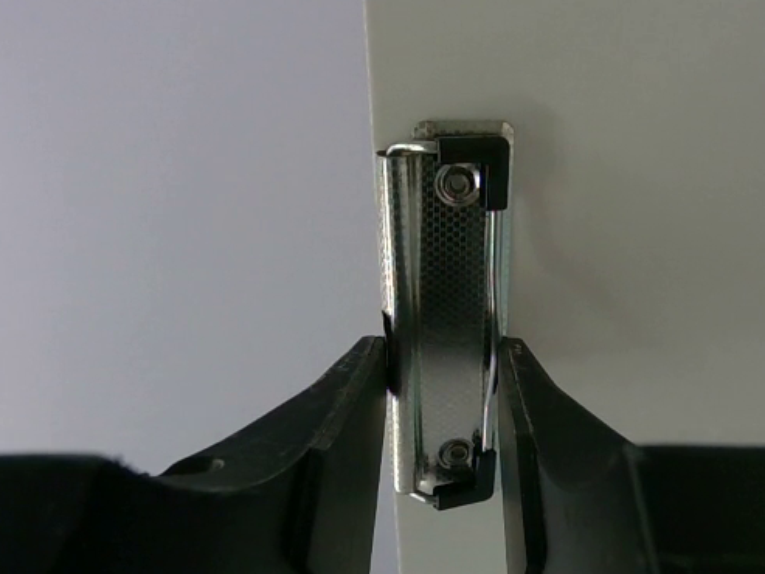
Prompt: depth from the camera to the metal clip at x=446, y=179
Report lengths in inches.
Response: 4.9 in

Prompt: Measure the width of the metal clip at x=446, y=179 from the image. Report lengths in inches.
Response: 1.1 in

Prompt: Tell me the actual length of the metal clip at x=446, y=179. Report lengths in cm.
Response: 9.6 cm

